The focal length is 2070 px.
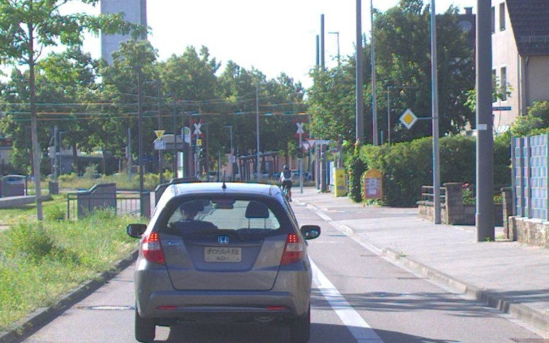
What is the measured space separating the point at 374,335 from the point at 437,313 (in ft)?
12.2

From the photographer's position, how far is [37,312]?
71.5 feet

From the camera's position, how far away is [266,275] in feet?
60.6

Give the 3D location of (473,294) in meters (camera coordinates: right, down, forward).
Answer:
(2.68, 1.65, 27.71)

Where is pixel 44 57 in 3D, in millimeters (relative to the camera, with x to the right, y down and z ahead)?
(-3641, -1787, 32921)

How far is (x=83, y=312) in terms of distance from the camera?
939 inches

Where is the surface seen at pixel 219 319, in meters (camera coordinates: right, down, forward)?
(-0.49, 1.32, 18.52)

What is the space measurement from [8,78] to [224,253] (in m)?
16.3

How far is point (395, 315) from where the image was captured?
23.7m

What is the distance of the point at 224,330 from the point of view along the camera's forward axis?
18816mm

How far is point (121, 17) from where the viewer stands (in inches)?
1362

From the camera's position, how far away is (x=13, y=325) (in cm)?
1940

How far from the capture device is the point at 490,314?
78.3ft

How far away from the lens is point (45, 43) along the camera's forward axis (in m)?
31.8
